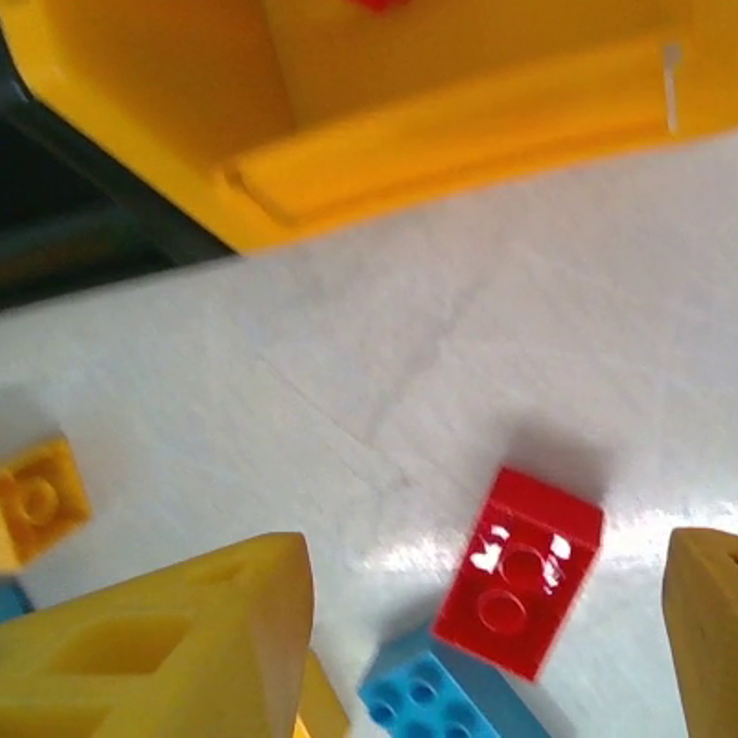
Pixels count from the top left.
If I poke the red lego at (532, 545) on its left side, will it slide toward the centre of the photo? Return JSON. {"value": "no"}
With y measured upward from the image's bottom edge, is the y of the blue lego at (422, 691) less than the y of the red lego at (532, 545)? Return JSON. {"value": "yes"}
